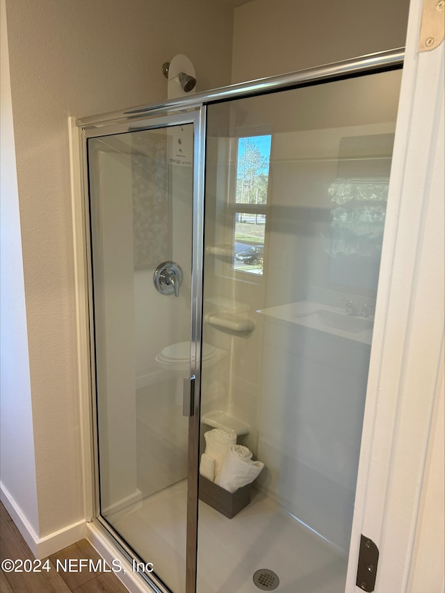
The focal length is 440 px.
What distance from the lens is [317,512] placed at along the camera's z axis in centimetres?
207

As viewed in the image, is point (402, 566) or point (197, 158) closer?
point (402, 566)

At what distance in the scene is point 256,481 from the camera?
7.62 feet

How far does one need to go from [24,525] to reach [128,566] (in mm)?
546

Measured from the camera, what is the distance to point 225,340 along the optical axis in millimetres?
2281

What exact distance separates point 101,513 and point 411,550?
1.81 meters

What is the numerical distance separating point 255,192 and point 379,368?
1.60 meters

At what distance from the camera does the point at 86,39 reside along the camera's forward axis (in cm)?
166

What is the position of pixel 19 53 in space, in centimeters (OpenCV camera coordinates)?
(-71, -85, 152)

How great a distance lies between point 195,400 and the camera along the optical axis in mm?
1569

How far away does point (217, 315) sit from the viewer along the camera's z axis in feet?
7.13

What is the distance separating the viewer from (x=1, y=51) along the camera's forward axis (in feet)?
5.04

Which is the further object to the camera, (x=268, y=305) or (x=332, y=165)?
(x=268, y=305)

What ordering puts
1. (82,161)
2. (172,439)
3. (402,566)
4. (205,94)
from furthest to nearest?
(172,439) → (82,161) → (205,94) → (402,566)

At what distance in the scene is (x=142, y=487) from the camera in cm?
220

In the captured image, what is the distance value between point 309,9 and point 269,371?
1664 millimetres

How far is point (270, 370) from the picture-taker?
222cm

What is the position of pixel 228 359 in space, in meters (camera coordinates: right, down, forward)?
(0.03, 0.33, 2.32)

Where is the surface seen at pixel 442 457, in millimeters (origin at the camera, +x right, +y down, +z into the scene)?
(304, 223, 603)

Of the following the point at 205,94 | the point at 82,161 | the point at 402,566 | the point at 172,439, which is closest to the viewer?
the point at 402,566

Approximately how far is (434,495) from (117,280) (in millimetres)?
1594

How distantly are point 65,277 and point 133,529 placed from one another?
48.0 inches

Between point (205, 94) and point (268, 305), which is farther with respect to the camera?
point (268, 305)
